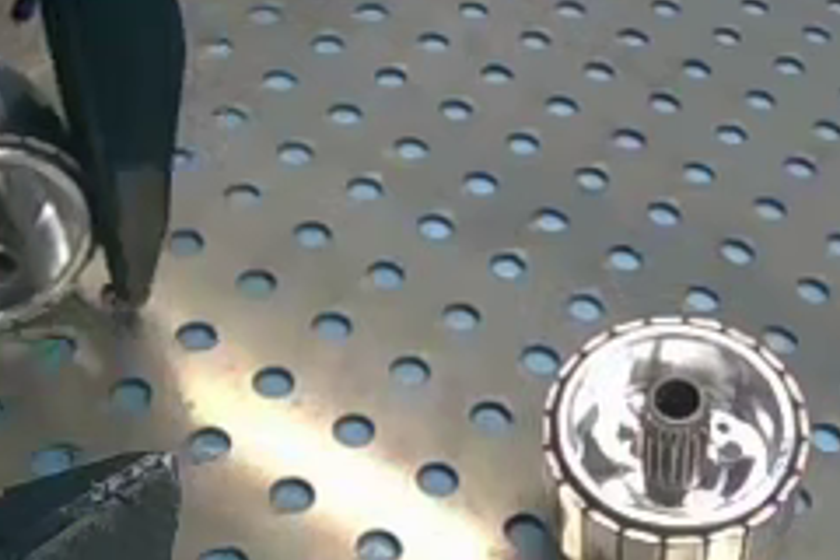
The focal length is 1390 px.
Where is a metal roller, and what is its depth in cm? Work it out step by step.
Position in the image: (673, 418)
Opposite edges: (547, 465), (803, 465)
Span in the image = 803 - 547 = 256 px
Physical span: about 3.7 cm
Distance = focal length * physical span / span in the image = 1390 * 3.7 / 256 = 20.1 cm
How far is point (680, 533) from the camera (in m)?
0.19
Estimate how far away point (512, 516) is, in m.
0.21
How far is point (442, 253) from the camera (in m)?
0.25
